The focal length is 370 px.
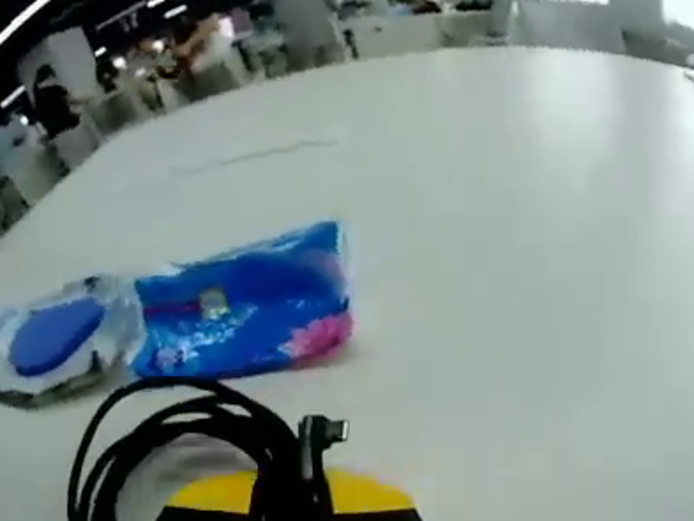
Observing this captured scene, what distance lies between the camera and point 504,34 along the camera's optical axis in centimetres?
235.5

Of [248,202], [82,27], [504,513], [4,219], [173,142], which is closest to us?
[504,513]

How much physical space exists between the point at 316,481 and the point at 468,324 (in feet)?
0.38

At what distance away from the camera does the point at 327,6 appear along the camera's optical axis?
2.19 meters

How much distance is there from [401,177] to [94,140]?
3233mm

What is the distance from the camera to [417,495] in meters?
0.12

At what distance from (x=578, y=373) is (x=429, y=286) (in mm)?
93

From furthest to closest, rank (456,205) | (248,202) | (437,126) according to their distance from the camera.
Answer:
1. (437,126)
2. (248,202)
3. (456,205)

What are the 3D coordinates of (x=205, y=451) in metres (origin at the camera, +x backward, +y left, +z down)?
(-0.145, 0.062, 0.087)

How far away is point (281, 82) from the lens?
85.6 centimetres

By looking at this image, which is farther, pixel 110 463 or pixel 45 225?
pixel 45 225

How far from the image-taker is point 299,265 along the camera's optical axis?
19.9cm

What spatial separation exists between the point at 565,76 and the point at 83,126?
10.861 ft

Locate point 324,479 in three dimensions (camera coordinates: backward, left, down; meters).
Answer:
(-0.092, 0.004, 0.061)

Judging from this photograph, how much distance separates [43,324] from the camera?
9.24 inches

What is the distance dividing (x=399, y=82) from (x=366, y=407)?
58.5cm

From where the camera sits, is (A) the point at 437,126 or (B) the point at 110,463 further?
(A) the point at 437,126

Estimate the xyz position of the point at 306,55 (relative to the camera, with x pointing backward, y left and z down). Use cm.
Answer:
(-240.9, 23.4, -148.6)

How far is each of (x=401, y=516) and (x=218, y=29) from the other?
2.46 meters

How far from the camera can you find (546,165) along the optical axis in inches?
11.40

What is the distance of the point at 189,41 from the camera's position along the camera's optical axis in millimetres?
1811

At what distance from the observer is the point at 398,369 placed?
0.544 feet

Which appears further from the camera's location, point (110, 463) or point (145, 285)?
point (145, 285)
